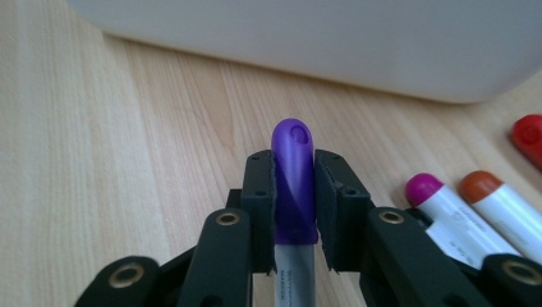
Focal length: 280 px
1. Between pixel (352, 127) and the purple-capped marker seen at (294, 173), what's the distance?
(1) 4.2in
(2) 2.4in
(2) 2.4in
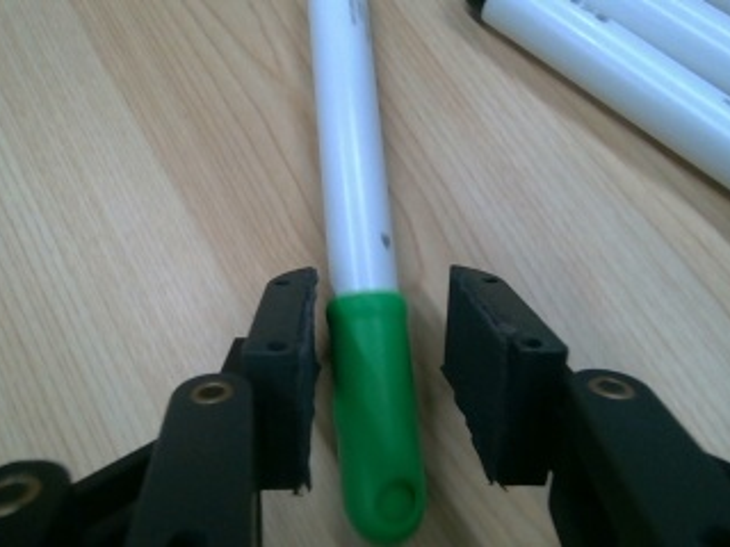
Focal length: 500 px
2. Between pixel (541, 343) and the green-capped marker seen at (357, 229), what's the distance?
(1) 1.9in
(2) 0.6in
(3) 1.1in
(1) 1.9in
